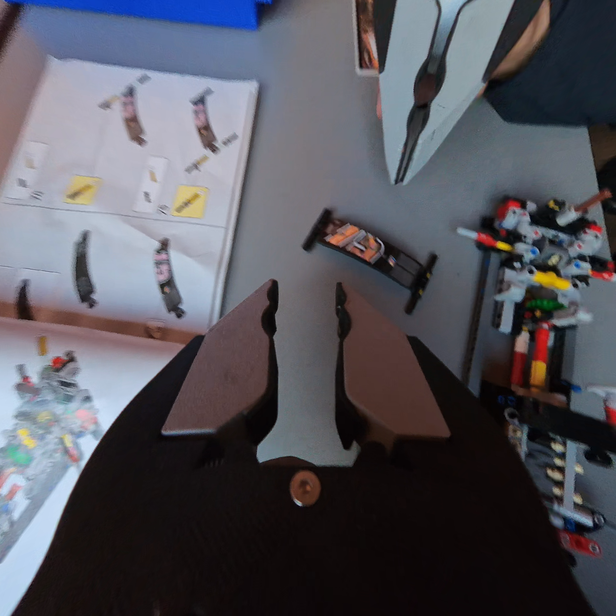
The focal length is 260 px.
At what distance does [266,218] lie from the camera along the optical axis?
0.22 m

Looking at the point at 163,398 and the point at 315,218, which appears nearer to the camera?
the point at 163,398

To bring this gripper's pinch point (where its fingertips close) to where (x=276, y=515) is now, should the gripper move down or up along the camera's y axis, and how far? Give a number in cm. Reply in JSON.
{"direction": "down", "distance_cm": 5.2}

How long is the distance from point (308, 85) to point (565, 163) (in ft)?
0.84

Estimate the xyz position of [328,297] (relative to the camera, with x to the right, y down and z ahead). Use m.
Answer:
(0.016, -0.008, 0.208)

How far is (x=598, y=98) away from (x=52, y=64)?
50.2 cm

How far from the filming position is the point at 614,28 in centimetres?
19.7

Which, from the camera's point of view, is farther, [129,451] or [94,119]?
[94,119]

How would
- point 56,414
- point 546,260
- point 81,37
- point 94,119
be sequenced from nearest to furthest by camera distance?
1. point 56,414
2. point 546,260
3. point 94,119
4. point 81,37

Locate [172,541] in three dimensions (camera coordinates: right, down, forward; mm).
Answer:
(-23, 39, 43)

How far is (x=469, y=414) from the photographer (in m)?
0.07

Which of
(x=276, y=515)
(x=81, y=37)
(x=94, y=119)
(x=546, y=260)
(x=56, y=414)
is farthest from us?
(x=81, y=37)

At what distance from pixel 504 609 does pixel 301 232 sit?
21.5cm

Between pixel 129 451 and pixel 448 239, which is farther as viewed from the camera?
pixel 448 239

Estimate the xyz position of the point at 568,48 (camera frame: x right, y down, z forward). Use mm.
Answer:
(210, -209, 208)

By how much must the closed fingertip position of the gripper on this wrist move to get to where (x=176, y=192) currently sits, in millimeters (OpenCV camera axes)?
(-112, -83, 68)

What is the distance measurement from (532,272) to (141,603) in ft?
0.83

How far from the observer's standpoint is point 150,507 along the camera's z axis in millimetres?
47

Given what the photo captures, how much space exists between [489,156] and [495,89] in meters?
0.07

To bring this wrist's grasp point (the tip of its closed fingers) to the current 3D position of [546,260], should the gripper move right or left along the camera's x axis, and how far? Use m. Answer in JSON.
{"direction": "right", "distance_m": 0.184}

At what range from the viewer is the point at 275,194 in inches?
8.95

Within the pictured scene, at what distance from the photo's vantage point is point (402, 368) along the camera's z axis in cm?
8.1

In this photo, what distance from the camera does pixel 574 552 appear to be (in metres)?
0.17

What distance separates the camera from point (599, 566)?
169 millimetres

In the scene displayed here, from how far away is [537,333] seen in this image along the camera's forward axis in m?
0.18

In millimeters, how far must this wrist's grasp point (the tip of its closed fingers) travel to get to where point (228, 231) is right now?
102

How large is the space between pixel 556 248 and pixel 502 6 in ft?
0.51
